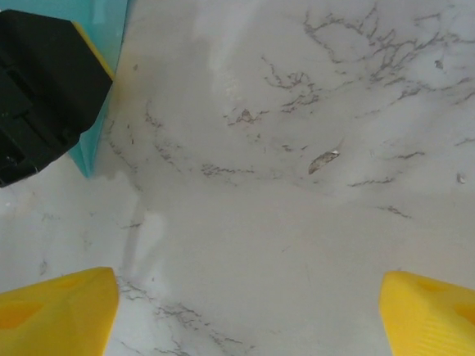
### With respect to the gripper, is the plane located at [109, 12] located on the left or on the right?
Left.

### What forward distance along the approach axis separates the fingertips from the plane located at [109, 12]?
0.154 meters.

### Seen from my wrist camera, is the plane located at [109, 12] above or below my line, and how far?
0.073 meters up.

